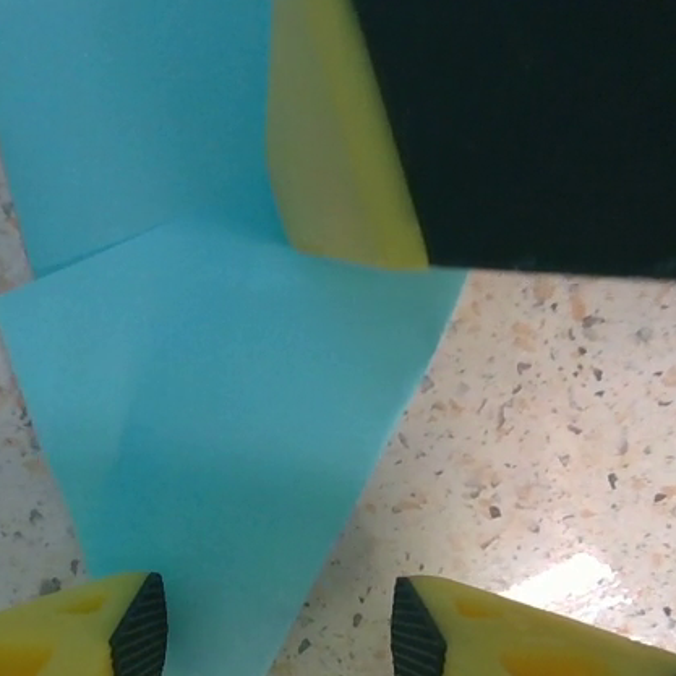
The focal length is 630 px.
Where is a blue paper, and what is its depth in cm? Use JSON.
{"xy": [218, 378], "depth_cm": 10.9}
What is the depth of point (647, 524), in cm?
11.1
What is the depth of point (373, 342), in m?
0.11
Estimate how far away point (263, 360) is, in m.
0.11
